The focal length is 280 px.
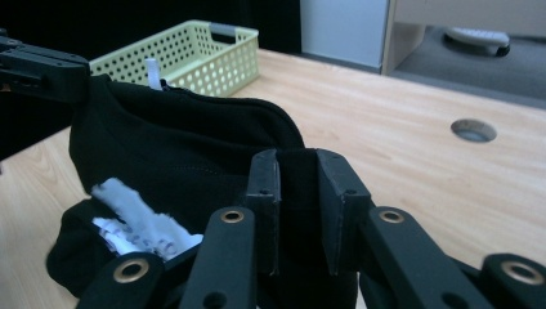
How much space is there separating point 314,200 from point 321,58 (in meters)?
1.805

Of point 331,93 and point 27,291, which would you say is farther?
point 331,93

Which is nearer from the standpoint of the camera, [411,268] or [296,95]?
[411,268]

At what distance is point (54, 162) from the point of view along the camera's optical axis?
0.425 meters

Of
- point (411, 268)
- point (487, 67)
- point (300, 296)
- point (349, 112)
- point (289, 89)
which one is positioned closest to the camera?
point (411, 268)

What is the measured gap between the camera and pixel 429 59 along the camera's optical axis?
1.646m

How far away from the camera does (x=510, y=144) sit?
1.068 feet

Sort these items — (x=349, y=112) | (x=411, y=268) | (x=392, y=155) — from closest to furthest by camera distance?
(x=411, y=268) < (x=392, y=155) < (x=349, y=112)

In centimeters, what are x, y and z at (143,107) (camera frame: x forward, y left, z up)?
(16.2, 7.5, 2.7)

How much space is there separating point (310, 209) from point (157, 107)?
11.0 centimetres

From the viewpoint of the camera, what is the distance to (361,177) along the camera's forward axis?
32.0cm

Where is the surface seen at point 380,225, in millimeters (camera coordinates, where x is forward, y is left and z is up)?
(65, -25, -17)

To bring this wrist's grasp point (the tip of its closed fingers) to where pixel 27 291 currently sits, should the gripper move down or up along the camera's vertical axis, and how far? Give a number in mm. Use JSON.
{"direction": "down", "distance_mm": 126}

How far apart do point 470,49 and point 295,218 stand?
207.3cm

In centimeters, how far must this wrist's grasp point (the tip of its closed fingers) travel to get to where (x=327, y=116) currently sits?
31.9

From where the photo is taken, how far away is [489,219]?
0.260 metres

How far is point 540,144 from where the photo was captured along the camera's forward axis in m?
0.320

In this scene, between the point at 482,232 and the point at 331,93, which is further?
the point at 331,93

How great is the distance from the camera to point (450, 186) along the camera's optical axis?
11.59 inches

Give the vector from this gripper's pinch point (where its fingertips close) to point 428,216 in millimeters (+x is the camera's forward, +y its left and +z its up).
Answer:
(158, -143, -55)

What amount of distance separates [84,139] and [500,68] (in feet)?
6.254

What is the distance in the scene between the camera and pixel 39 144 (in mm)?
468

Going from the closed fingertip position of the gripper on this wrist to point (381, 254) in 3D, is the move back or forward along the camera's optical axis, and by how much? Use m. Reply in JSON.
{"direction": "back", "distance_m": 0.053}

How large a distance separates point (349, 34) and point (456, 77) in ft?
2.006

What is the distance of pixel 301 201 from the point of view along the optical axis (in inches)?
3.67

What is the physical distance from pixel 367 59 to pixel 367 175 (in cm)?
143.5

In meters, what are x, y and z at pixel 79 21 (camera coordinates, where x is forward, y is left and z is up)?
(1.014, 0.706, 0.486)
